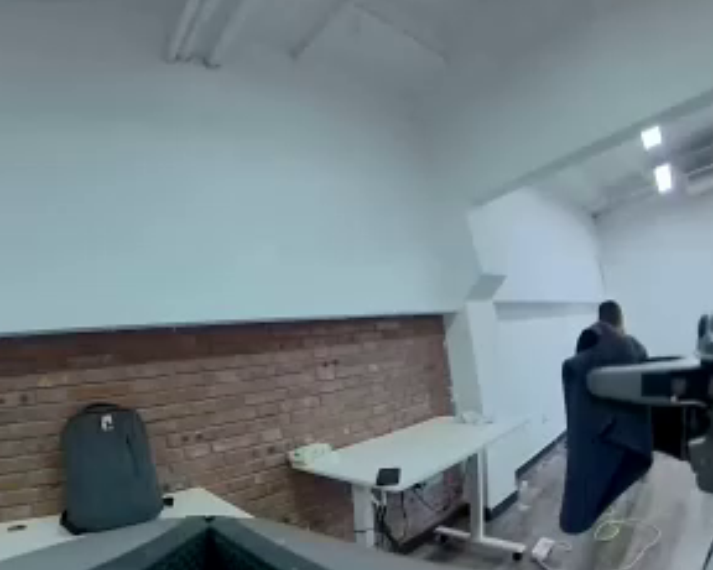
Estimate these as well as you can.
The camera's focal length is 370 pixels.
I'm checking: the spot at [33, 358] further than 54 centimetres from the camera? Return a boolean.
true
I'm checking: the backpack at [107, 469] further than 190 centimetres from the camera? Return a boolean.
false
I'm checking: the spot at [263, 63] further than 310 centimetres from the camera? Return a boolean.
false
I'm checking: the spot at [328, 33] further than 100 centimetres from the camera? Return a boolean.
true
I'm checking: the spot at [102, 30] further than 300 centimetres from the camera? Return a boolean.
false
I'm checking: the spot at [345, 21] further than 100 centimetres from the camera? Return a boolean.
true
